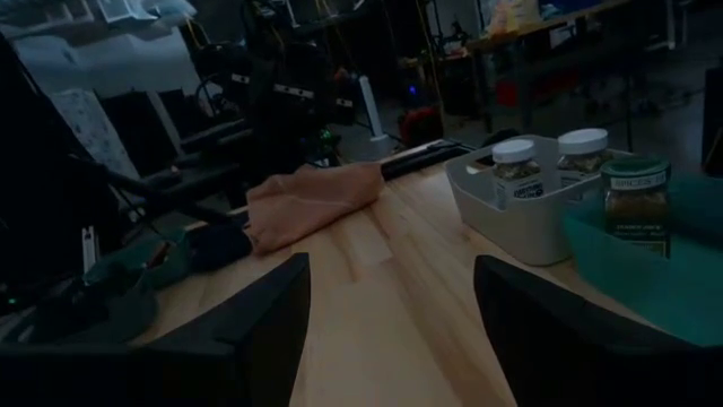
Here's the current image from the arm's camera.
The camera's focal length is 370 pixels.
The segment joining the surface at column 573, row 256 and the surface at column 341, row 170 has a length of 0.41 metres.
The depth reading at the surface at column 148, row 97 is 3.82 metres.
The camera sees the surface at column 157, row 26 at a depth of 3.77 metres.
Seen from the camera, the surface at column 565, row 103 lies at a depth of 3.15 metres.
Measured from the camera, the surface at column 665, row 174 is 0.27 metres away.
